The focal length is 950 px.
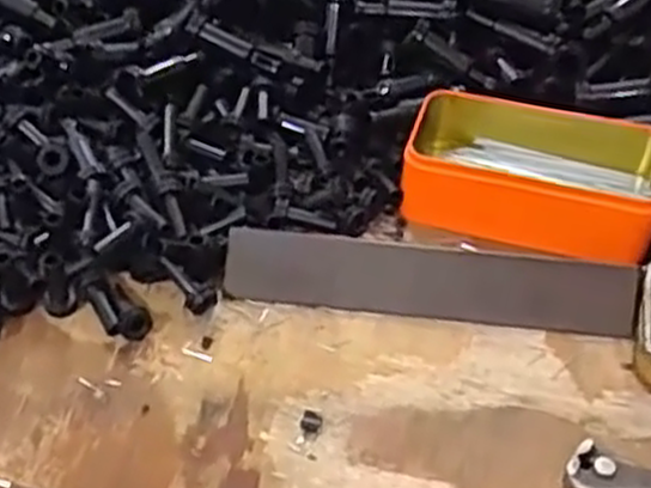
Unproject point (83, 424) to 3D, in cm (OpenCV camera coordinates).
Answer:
(-11.9, 8.9, 45.6)

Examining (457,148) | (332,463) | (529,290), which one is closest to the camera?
(332,463)

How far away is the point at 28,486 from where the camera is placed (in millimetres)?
429

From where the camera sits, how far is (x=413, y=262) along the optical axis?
521 millimetres

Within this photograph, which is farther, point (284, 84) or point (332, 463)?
point (284, 84)

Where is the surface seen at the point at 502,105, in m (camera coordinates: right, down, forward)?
(0.108, -0.085, 0.595)

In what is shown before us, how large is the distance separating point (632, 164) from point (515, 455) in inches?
8.21

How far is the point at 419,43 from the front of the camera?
0.61 m

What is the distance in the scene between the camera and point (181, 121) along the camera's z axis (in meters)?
0.57

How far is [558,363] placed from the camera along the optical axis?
500 mm

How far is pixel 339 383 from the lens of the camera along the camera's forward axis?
0.48m

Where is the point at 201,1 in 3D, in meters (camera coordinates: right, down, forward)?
(-0.083, -0.163, 0.635)

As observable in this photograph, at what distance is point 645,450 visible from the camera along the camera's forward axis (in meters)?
0.46

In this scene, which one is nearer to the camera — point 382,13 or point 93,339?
point 93,339

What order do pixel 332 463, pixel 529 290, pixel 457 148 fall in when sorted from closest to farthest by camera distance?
1. pixel 332 463
2. pixel 529 290
3. pixel 457 148

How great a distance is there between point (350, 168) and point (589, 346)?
17.6cm

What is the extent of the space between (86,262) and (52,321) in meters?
0.04

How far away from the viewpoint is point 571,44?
2.059ft

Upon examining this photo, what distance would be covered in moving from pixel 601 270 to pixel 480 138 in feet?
0.41

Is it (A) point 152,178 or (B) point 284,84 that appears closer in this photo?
(A) point 152,178

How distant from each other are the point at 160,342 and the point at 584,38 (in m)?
0.35

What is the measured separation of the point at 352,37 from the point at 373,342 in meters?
0.24

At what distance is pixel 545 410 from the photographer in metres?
0.48
